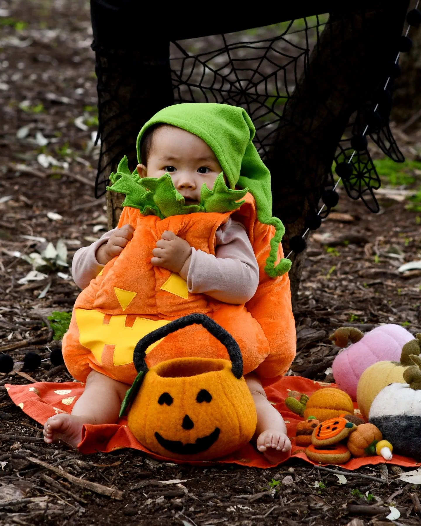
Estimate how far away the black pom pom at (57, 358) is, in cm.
567.2
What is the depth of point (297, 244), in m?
5.855
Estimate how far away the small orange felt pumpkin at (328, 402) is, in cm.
465.6
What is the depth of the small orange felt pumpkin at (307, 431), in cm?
443.4
